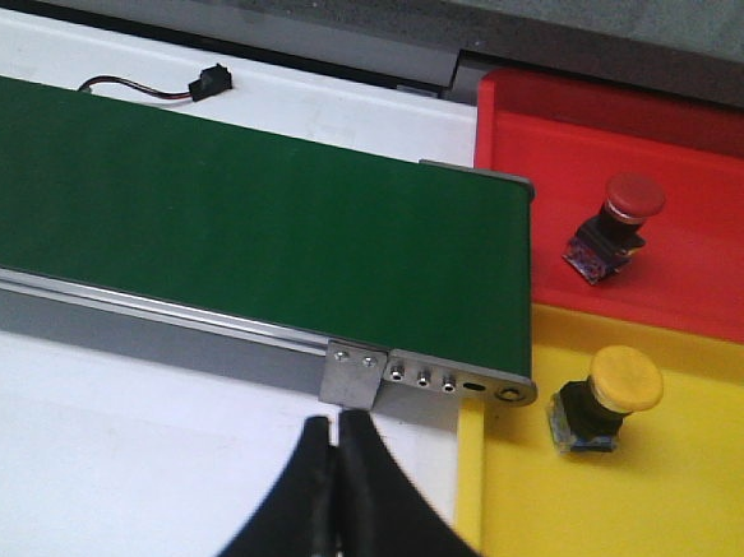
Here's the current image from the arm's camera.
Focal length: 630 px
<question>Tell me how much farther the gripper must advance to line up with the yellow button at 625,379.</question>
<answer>Around 19.6 centimetres forward.</answer>
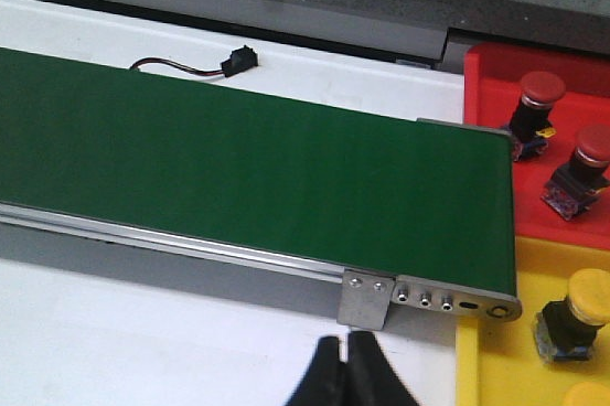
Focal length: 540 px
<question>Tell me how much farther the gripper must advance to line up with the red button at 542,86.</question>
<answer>Around 37.6 centimetres forward.</answer>
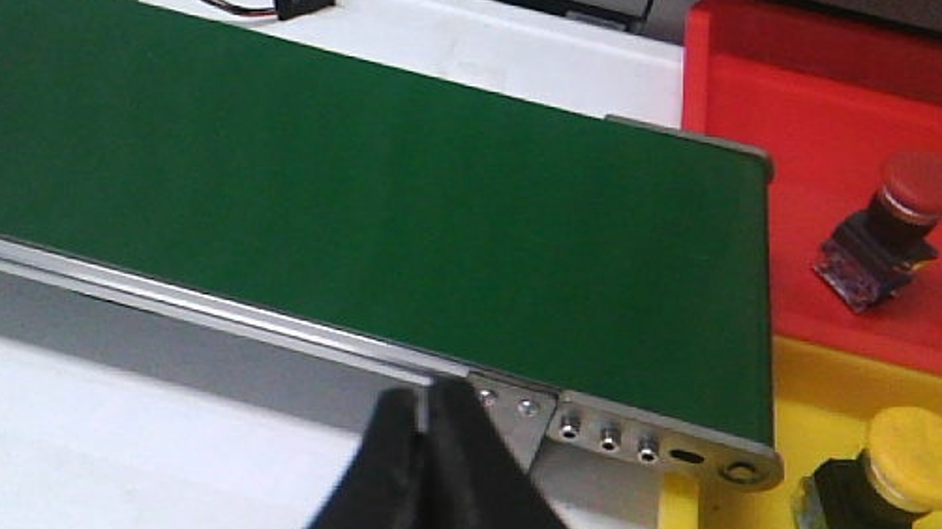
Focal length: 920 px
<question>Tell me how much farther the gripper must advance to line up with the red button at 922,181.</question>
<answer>Around 29.1 centimetres forward.</answer>
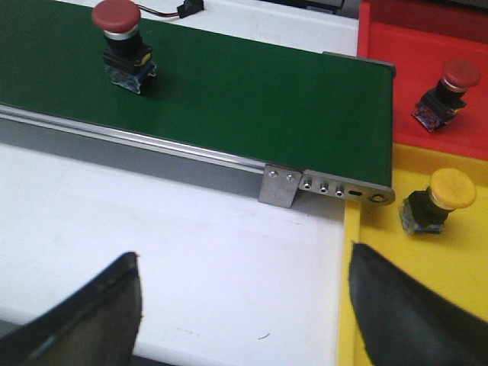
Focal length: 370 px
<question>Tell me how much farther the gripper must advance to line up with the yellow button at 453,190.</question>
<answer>Around 19.3 centimetres forward.</answer>
